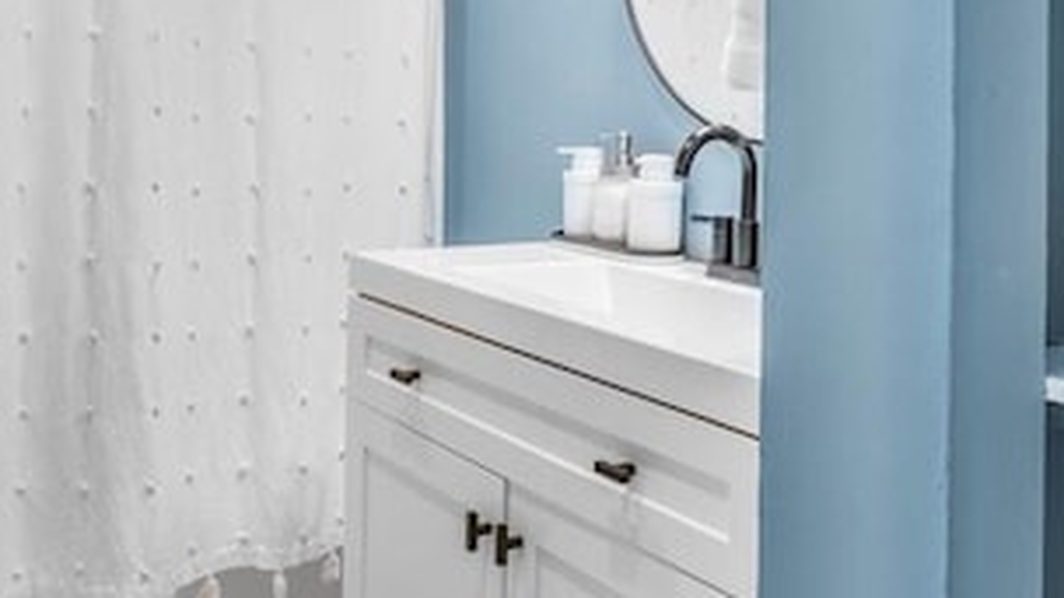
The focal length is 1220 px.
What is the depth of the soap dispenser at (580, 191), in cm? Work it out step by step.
Opposite edges: (580, 145), (582, 239)
Actual size ~ 17.0 cm
Size in the image = sqrt((582 - 580)**2 + (239 - 145)**2) = 94 px
Depth = focal length * actual size / size in the image = 1220 * 17.0 / 94 = 220.6 cm
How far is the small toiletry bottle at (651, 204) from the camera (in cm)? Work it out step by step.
Opposite edges: (656, 153), (653, 254)
Actual size ~ 16.7 cm
Size in the image = sqrt((656 - 653)**2 + (254 - 153)**2) = 101 px
Depth = focal length * actual size / size in the image = 1220 * 16.7 / 101 = 201.7 cm
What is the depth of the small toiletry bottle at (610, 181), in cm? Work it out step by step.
Opposite edges: (621, 131), (606, 244)
Actual size ~ 20.1 cm
Size in the image = sqrt((621 - 606)**2 + (244 - 131)**2) = 114 px
Depth = focal length * actual size / size in the image = 1220 * 20.1 / 114 = 215.1 cm
